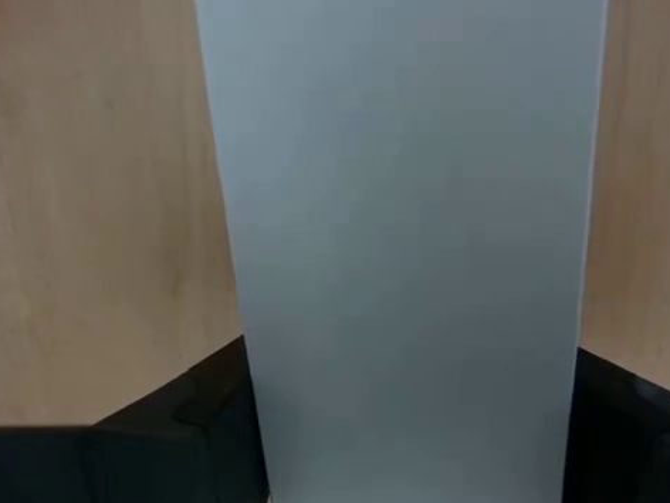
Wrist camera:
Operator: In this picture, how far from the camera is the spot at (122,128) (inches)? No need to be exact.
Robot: 4in
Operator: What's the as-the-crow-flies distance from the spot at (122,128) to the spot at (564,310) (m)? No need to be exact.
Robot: 0.10m
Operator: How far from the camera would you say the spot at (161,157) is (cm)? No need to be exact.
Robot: 11cm
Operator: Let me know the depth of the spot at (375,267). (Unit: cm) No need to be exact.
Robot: 6cm
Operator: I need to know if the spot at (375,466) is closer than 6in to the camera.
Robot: yep
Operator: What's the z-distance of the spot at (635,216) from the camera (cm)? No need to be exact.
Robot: 10cm
